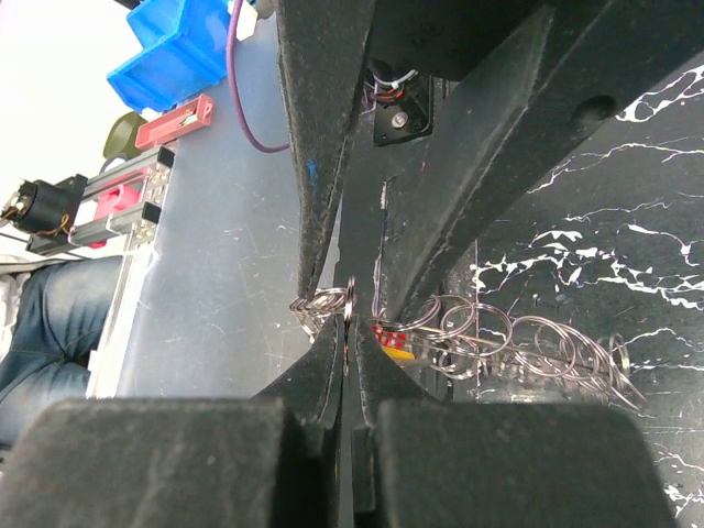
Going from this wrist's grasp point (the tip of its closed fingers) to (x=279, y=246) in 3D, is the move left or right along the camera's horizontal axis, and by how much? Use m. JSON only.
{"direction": "left", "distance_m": 0.087}

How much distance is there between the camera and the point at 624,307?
12.02 inches

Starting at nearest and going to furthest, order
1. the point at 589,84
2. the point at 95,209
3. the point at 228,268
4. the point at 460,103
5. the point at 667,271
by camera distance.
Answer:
the point at 589,84, the point at 460,103, the point at 667,271, the point at 228,268, the point at 95,209

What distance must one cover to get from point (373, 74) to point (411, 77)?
0.046m

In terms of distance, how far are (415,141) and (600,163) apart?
185 millimetres

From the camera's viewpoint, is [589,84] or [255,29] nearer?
[589,84]

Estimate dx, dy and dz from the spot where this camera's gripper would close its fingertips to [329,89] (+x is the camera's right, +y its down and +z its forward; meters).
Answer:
(-0.003, -0.054, -0.066)

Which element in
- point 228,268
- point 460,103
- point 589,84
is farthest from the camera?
point 228,268

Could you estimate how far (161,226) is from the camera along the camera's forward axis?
710 mm

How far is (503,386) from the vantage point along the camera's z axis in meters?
0.334

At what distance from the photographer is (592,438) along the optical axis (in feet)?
0.103

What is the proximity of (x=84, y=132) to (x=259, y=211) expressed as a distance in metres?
2.067

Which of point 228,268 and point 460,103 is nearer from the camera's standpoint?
point 460,103

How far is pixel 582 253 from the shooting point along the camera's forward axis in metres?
0.332

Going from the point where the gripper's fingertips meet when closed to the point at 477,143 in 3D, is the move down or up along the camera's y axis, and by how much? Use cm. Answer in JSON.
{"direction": "up", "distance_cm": 4.8}

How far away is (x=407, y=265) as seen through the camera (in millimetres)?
127

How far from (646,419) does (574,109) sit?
279mm

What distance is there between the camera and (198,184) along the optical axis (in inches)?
27.01

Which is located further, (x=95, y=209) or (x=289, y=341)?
(x=95, y=209)

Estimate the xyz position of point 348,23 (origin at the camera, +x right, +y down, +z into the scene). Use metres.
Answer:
(-0.001, -0.042, 0.074)

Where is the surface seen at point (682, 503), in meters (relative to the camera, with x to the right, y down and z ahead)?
(0.198, 0.141, 0.256)

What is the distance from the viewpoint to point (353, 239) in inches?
18.32

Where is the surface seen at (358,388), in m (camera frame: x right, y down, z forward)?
(0.001, 0.023, 0.084)

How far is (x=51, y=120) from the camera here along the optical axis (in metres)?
1.999

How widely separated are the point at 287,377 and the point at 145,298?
2.146 feet

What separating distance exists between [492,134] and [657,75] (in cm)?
2.9

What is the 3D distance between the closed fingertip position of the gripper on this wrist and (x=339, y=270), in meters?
0.314
